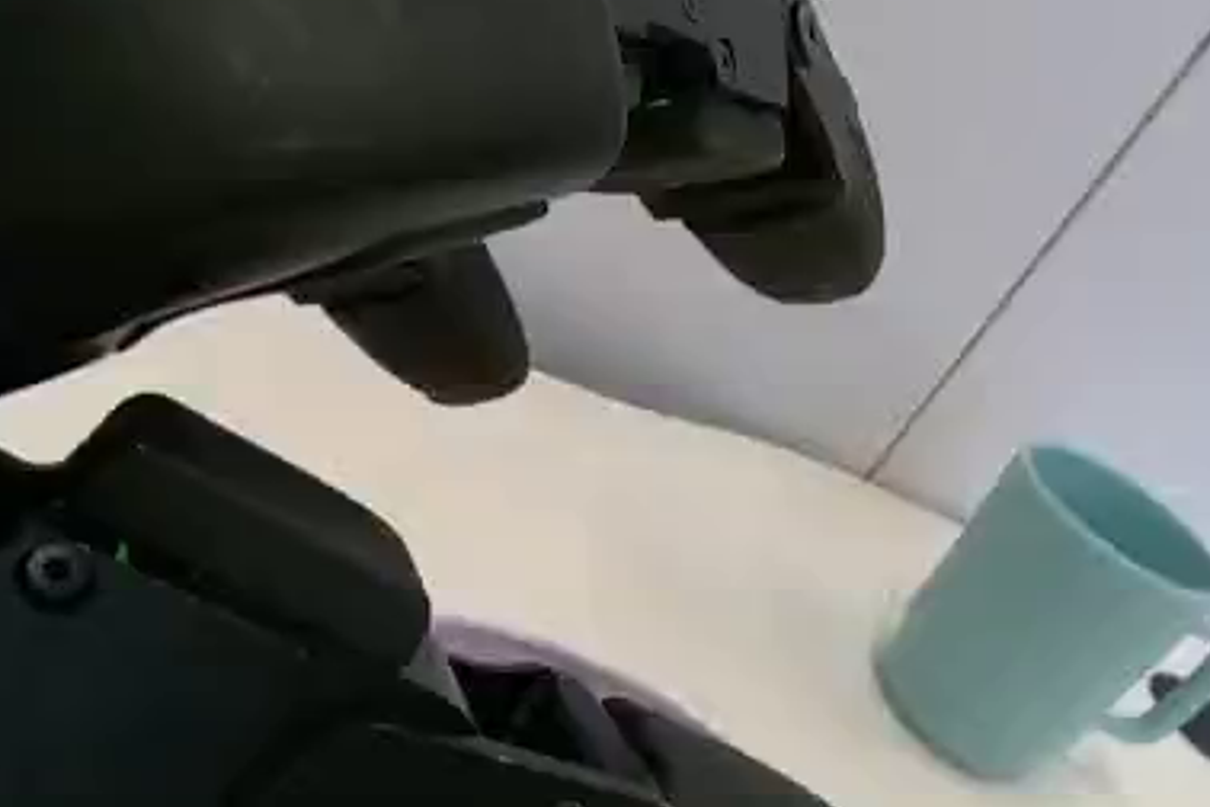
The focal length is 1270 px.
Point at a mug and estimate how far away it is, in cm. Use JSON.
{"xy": [1070, 584], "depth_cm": 37.6}
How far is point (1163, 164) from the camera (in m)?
0.47
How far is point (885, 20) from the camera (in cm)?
43.7
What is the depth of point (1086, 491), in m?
0.42
